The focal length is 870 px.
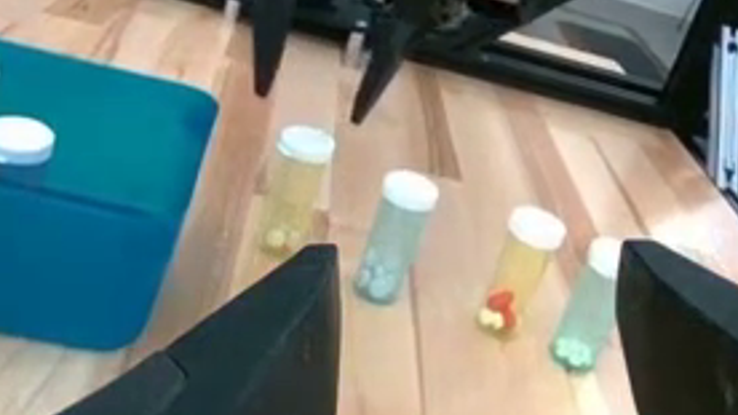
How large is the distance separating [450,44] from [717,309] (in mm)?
706

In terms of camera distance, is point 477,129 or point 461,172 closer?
point 461,172

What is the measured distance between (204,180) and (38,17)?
0.755ft

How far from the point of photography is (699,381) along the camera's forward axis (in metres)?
0.083

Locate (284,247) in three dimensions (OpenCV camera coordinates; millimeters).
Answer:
(-42, 20, 448)

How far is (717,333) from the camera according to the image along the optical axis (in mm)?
79

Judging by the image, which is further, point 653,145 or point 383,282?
point 653,145

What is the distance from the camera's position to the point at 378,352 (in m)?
0.398

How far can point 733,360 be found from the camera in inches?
3.00

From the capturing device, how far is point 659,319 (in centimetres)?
9.2

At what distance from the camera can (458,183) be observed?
575 mm

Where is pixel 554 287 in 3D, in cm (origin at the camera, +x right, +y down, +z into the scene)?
(10.5, 4.5, 48.9)

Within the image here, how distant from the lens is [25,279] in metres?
0.328

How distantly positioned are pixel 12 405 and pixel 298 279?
0.258 m

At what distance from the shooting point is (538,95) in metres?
0.782

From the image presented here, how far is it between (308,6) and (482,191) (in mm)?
260

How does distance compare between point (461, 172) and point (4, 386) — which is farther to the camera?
point (461, 172)
